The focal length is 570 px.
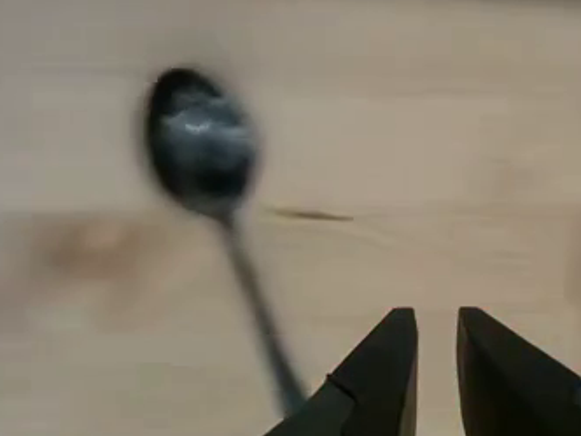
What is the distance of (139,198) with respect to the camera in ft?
0.732

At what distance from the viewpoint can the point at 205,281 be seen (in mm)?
233

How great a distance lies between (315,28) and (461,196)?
3.75 inches

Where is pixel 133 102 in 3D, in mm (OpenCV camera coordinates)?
(-56, -42, 218)

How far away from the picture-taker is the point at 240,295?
0.775 feet

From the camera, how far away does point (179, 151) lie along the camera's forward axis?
0.705 ft

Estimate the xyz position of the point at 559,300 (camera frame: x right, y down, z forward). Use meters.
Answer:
(0.134, 0.041, 0.266)

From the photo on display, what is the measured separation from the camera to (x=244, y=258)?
23.4 cm

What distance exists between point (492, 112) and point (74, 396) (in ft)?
0.685

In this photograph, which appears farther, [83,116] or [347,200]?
[347,200]

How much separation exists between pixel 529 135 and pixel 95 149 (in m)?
0.183

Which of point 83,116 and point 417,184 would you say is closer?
point 83,116

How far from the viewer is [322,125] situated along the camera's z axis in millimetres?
232

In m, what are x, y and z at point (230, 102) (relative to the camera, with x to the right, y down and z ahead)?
(-0.022, -0.043, 0.218)

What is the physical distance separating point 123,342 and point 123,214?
5.0 cm

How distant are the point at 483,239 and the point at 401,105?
7.3 centimetres

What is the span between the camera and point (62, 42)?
211mm

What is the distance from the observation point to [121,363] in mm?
231

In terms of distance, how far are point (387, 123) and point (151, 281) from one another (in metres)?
0.114

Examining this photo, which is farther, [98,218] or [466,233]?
[466,233]

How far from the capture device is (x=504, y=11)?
0.238m
